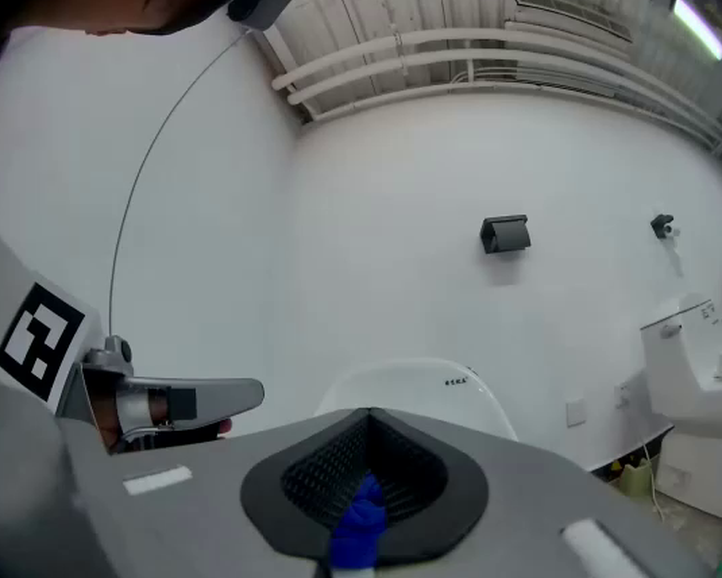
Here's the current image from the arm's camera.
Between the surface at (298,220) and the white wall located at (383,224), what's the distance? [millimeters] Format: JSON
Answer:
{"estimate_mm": 477}
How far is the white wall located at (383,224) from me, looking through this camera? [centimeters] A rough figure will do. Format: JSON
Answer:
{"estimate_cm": 89}
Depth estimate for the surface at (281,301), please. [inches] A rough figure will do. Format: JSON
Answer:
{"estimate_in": 37}
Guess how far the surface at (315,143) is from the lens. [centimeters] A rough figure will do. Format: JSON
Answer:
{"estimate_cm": 127}
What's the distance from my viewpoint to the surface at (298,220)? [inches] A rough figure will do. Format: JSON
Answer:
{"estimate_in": 42}
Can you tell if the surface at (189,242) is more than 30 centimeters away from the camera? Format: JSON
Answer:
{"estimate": true}
